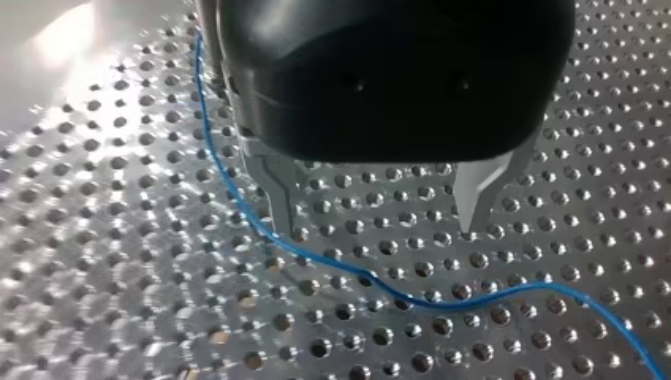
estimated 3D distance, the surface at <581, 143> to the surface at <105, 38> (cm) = 29.4
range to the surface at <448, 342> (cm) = 21.6
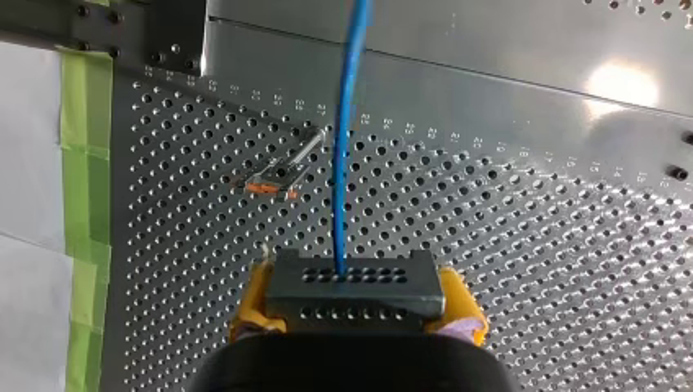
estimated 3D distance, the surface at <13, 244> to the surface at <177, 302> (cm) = 18.8
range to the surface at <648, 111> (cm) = 40.0
